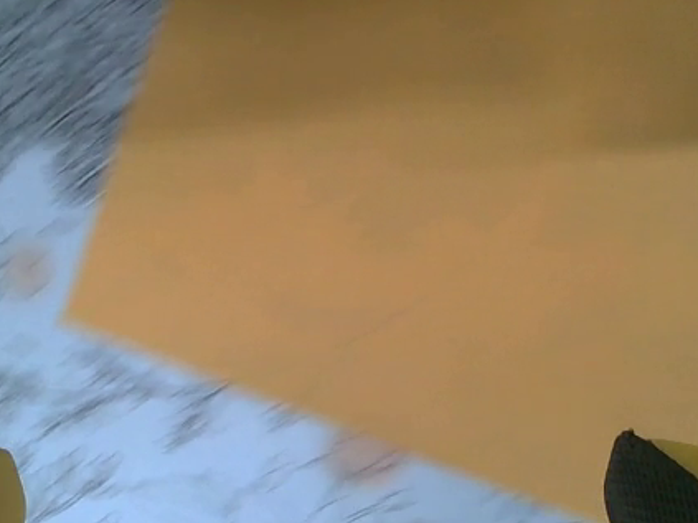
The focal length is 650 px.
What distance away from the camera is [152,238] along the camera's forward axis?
0.15 m

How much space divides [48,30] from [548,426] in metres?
0.15

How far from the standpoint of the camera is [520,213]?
0.15 meters

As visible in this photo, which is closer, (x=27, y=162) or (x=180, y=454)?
(x=27, y=162)

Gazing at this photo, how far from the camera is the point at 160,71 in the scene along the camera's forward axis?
0.446ft

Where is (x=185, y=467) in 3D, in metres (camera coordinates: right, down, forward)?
(-0.041, 0.052, 0.162)

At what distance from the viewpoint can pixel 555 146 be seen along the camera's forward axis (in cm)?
14.2

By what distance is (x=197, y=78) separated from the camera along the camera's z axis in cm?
13.7

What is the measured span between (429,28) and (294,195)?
4.6cm

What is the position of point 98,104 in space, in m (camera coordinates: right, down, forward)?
(-0.055, -0.035, 0.138)

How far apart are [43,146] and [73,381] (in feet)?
0.19

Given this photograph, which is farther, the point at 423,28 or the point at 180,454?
the point at 180,454

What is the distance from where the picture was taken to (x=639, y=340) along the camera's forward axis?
155 mm

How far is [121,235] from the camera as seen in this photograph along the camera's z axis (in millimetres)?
146

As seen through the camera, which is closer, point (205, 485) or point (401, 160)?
point (401, 160)

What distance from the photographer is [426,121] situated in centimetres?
14.0

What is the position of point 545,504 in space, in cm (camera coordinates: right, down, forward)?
(4.9, 6.0, 16.7)

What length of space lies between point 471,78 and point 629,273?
5.8 centimetres

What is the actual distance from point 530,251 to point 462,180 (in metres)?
0.02

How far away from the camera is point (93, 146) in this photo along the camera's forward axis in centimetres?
14.0

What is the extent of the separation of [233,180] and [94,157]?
0.03 m
